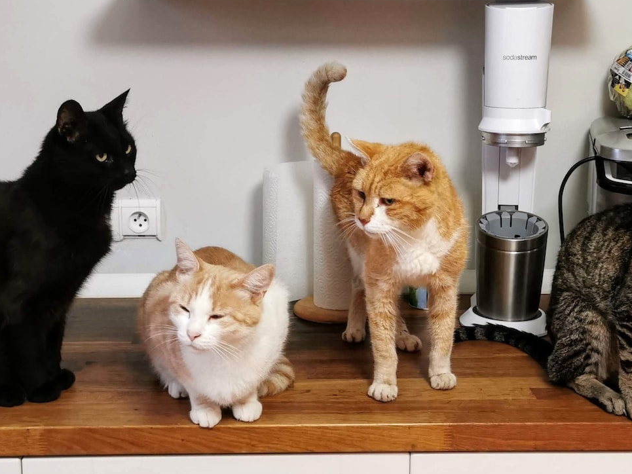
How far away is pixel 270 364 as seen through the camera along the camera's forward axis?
4.20 ft

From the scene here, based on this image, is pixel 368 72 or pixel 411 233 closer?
pixel 411 233

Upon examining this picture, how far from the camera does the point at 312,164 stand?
1.61m

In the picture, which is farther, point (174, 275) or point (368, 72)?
point (368, 72)

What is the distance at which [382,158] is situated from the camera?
1.29 m

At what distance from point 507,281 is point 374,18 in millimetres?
557

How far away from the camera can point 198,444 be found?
4.04ft

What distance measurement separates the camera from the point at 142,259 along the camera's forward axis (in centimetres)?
178

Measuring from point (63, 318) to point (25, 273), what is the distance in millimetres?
112

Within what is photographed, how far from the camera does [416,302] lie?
1.74m

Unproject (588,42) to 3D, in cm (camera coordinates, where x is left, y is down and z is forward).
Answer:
(-52, -37, 170)

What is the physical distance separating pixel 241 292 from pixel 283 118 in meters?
0.60

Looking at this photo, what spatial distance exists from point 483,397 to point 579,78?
71 cm

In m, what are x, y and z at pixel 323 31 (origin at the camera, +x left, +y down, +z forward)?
(-0.01, -0.39, 1.68)

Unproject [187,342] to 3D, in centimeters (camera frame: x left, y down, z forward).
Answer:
(17, 14, 118)

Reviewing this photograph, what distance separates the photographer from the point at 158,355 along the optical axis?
4.31ft

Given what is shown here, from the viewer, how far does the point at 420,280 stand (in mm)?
1345

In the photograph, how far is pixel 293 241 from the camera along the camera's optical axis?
1.66 meters

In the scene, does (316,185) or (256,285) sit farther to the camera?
(316,185)

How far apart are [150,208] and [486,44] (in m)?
0.72

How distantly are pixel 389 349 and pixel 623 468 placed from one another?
37 cm
